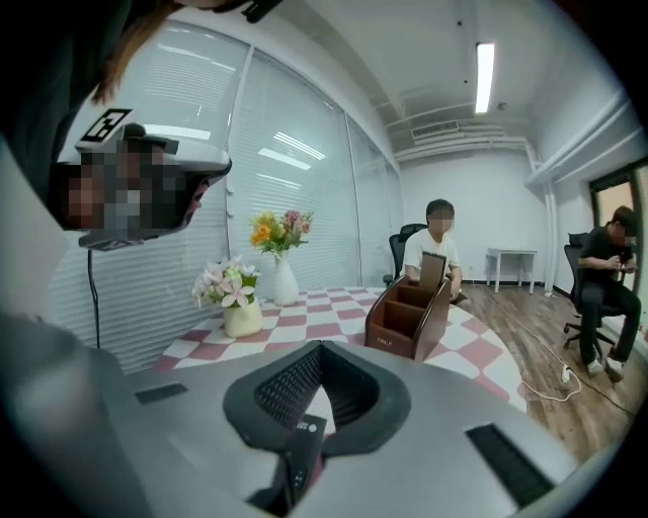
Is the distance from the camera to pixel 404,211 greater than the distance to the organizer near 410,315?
Yes.

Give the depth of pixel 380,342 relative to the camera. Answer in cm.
23.7 centimetres.

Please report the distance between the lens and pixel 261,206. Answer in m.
0.655 metres.

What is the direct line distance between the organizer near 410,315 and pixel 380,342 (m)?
0.070 metres.

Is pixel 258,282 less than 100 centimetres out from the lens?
Yes.

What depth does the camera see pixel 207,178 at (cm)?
14.3 centimetres.

